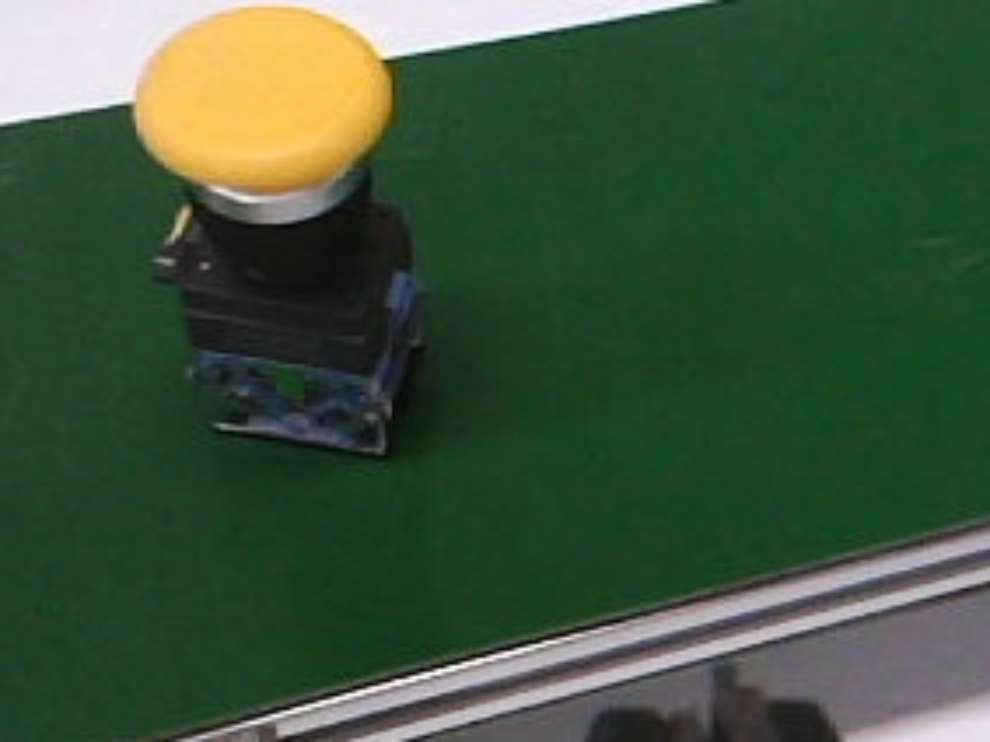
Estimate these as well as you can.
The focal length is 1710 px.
### Which one is deeper in the image, the yellow button seen at (264, 99) or the green conveyor belt?
the green conveyor belt

### How wide is the yellow button seen at (264, 99) from the gripper's point of view? A rough figure will do.
37 mm

### Measure the yellow button seen at (264, 99) to the green conveyor belt seen at (816, 274), straight line. A rough figure will do.
127 mm

